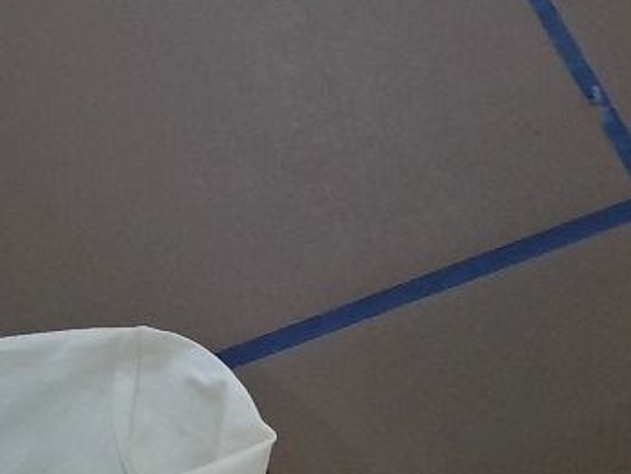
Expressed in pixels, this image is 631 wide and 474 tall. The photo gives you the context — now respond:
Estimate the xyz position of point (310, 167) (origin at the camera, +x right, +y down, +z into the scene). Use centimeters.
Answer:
(-0.3, -3.4, 41.2)

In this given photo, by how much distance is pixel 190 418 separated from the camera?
0.361 meters

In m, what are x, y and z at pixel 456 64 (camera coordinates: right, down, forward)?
(0.069, -0.085, 0.432)

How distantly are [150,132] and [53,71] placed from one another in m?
0.067

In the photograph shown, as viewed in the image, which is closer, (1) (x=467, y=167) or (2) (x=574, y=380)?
(2) (x=574, y=380)

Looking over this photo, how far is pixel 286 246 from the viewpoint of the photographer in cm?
39.5

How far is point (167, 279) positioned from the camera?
391 mm

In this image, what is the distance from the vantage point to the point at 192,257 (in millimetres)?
395

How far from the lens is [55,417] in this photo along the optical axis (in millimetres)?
364

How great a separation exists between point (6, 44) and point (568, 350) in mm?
325

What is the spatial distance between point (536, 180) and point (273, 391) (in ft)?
0.518

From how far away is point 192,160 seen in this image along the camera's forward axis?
416 millimetres

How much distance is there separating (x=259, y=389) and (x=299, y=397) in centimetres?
1.8

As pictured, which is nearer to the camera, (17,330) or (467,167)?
(17,330)

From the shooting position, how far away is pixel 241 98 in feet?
1.408

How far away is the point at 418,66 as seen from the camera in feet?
1.419

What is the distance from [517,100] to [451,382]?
0.146 m

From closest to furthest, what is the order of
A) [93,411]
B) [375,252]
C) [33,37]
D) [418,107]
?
[93,411] → [375,252] → [418,107] → [33,37]

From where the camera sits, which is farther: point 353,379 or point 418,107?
point 418,107

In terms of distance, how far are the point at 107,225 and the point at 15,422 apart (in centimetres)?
10.4

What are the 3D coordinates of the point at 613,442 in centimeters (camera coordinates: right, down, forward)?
(12.4, 8.6, 35.3)

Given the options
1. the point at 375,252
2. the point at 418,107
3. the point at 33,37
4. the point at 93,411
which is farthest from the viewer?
the point at 33,37

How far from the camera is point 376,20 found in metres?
0.445
